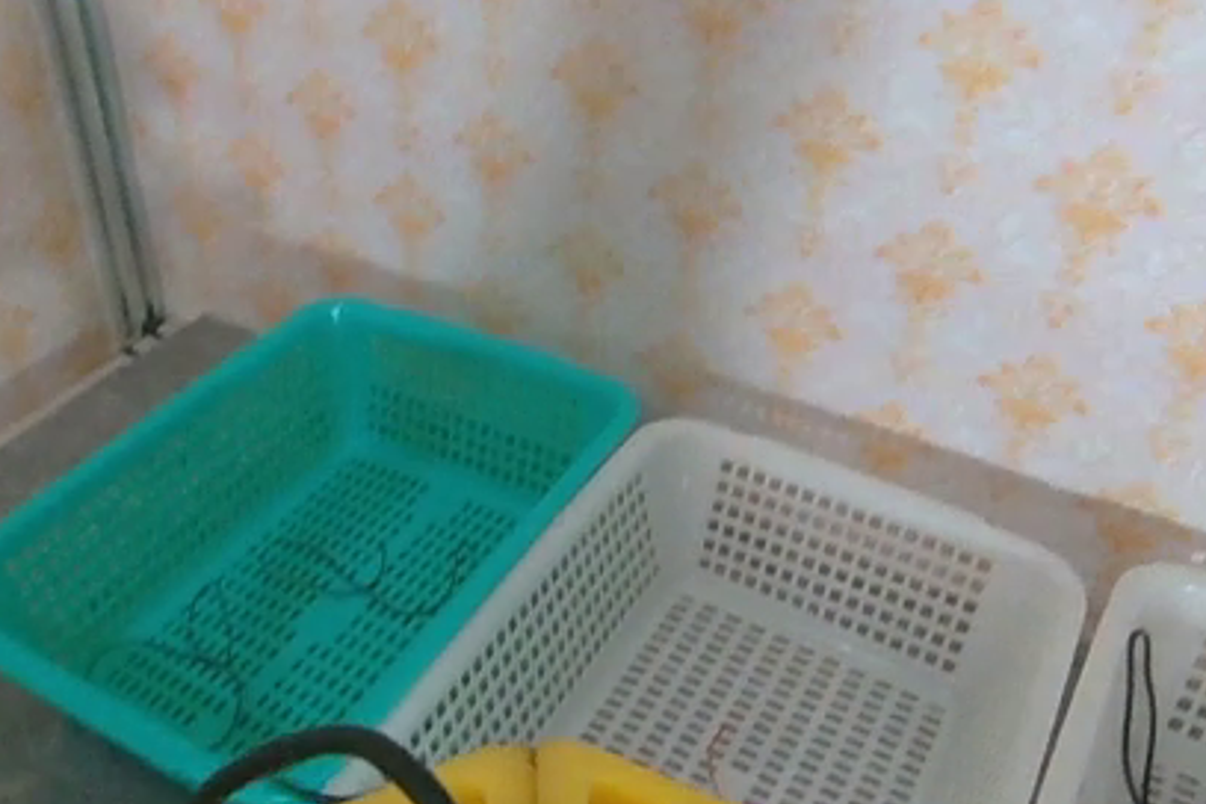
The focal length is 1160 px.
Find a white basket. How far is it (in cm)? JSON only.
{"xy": [770, 625], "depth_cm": 70.6}
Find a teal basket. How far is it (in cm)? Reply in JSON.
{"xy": [249, 574], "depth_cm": 74.0}
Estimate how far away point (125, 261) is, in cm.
97.7
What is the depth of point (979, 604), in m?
0.642
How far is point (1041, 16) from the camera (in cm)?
54.9
